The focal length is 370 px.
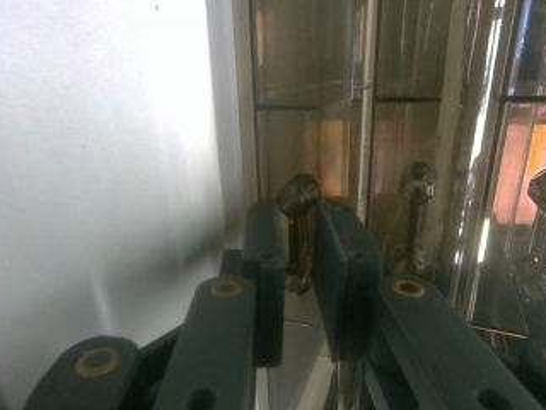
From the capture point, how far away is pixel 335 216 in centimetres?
8.7

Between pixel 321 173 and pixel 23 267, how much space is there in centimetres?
6.7

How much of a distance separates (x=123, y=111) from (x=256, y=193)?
0.136 ft

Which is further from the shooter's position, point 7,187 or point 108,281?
point 108,281

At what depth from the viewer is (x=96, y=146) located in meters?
0.069

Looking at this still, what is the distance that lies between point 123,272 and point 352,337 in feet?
0.165

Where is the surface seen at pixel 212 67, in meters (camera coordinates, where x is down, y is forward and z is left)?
(-0.033, 0.089, 0.015)

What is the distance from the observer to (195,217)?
101mm

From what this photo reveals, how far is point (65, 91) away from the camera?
62 millimetres

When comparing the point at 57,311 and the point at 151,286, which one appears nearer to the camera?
the point at 57,311

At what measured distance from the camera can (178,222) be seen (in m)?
0.096

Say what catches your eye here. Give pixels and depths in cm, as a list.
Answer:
- small faceted drawer knob [297, 195]: 9.3 cm

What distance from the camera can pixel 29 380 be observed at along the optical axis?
6.1 centimetres

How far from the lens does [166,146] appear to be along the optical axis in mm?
87

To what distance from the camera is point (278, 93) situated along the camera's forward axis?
93mm

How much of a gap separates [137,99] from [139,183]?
1.8 centimetres

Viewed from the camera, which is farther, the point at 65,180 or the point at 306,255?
the point at 306,255

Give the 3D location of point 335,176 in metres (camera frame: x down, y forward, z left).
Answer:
(-0.007, 0.095, -0.016)
